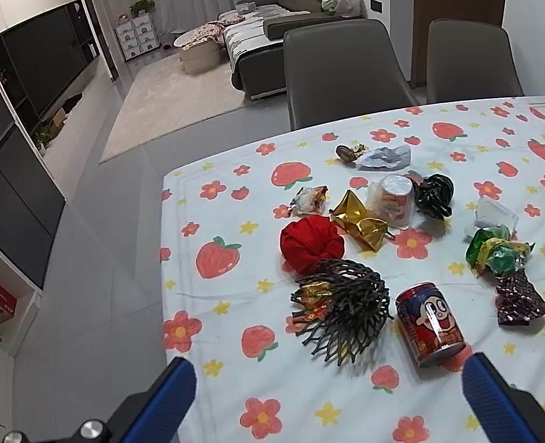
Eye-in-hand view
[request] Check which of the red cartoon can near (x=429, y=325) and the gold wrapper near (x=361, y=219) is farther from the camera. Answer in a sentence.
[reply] That's the gold wrapper.
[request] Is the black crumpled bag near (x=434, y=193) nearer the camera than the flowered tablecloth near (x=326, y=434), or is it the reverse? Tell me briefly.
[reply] Looks like the flowered tablecloth.
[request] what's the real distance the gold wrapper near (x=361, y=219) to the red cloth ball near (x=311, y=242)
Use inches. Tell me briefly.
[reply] Straight line: 4.1 inches.
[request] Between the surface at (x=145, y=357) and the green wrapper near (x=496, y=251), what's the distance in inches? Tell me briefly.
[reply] ~52.8 inches
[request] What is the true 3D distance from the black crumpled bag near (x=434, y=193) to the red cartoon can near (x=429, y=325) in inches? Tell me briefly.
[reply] roughly 9.3 inches
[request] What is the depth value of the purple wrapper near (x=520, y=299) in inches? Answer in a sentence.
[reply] I'd say 13.2 inches.
